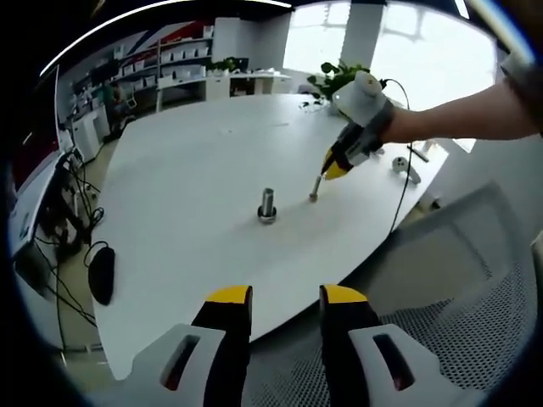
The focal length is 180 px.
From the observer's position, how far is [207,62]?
3.463m

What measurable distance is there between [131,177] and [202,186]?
24.7 centimetres

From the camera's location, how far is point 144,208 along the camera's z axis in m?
0.307

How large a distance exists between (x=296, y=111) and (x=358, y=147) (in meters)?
0.753

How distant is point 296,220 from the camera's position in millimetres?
343

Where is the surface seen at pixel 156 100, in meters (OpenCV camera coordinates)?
(-3.485, -2.909, 3.326)

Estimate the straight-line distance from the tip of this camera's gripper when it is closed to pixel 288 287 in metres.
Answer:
0.143

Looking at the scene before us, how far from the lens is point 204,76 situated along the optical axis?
2290 mm

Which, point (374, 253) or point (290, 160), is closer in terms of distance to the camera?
point (374, 253)

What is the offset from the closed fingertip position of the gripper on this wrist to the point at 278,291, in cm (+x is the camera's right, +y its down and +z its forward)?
(-0.5, 7.3, 11.8)

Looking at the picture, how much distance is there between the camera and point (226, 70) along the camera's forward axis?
2482mm

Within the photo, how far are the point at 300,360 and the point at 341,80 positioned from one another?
1119 mm

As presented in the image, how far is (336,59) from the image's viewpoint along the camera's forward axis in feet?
7.775

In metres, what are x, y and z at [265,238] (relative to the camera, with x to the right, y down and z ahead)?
(-0.032, 0.054, 0.304)

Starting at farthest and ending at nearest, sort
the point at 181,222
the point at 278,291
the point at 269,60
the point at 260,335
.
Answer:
1. the point at 269,60
2. the point at 181,222
3. the point at 278,291
4. the point at 260,335

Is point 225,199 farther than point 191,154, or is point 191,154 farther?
point 191,154

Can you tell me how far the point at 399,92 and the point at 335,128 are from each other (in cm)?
202.8

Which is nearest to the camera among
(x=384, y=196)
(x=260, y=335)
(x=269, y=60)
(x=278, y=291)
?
(x=260, y=335)

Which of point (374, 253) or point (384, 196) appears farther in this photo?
point (384, 196)

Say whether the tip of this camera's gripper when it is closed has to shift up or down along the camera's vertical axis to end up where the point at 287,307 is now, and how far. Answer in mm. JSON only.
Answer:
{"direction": "down", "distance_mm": 92}

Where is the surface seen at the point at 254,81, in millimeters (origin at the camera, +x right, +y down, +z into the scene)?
(-579, -2487, 2913)

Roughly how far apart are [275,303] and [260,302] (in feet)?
0.071

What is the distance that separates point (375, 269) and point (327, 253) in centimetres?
10.0

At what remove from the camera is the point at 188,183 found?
37.7cm

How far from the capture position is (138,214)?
293 mm

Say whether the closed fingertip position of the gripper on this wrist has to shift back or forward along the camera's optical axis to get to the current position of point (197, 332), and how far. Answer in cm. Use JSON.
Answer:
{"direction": "back", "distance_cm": 6.9}

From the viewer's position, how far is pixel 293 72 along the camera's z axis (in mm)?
3230
